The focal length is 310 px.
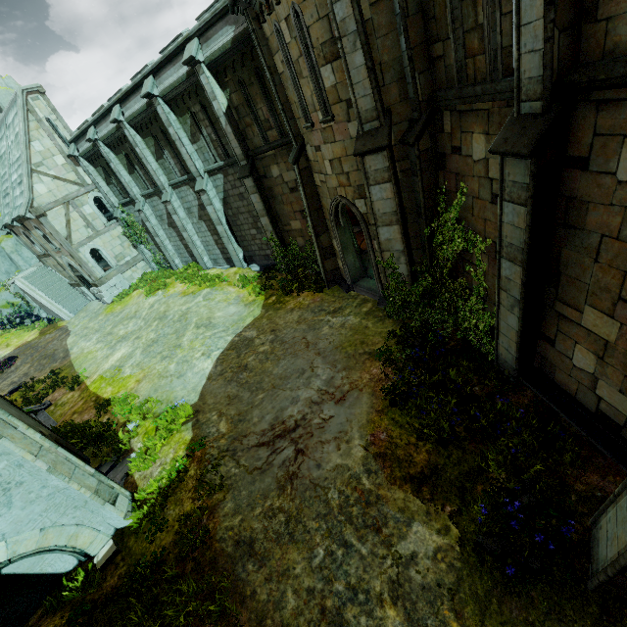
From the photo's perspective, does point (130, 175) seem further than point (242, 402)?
Yes

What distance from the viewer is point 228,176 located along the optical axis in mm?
15992

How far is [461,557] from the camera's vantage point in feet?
17.4

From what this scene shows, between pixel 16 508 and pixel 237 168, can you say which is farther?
pixel 237 168

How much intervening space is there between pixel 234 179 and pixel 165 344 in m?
8.82

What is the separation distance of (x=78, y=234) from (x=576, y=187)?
89.6ft

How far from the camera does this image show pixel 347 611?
5367 mm

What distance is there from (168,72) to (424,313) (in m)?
15.0

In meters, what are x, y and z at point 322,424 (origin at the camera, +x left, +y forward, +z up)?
(-0.25, 8.41, -2.98)

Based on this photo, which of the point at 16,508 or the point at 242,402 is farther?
the point at 242,402

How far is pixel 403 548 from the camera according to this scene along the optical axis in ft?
18.7

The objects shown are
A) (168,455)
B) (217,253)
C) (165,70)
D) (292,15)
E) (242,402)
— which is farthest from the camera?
(217,253)

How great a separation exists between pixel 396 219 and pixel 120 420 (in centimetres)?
1166

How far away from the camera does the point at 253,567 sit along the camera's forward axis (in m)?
6.30

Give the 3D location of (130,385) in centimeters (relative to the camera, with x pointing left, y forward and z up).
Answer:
(749, 1284, -295)

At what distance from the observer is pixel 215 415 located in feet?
32.3

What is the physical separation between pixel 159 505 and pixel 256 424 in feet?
9.72

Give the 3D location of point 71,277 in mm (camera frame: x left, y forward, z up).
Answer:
(20158, 26062, 2973)

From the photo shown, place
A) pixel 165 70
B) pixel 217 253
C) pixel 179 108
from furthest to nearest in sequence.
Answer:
pixel 217 253
pixel 179 108
pixel 165 70

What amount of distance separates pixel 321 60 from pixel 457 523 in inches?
425

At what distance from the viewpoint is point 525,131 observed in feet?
15.4

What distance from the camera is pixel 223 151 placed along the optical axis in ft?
49.9

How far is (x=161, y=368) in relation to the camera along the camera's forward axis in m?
13.0
